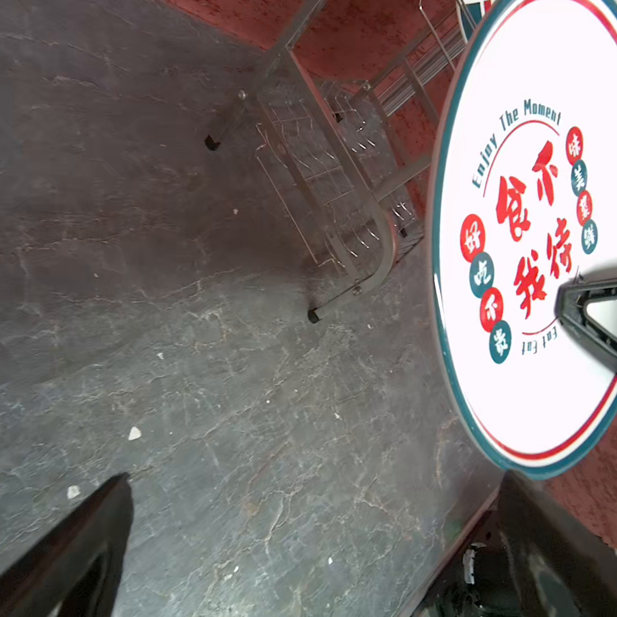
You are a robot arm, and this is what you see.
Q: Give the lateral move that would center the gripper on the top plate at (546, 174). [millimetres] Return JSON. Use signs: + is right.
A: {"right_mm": 107}
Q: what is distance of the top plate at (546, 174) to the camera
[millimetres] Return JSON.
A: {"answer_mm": 176}
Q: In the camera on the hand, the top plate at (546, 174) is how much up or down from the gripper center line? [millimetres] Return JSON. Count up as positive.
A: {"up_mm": 48}
